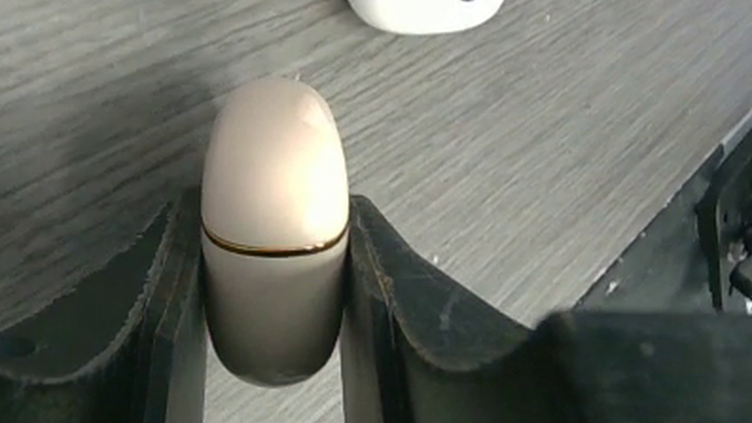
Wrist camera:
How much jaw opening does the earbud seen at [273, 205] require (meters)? 0.022
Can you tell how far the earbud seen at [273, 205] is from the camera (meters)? 0.107
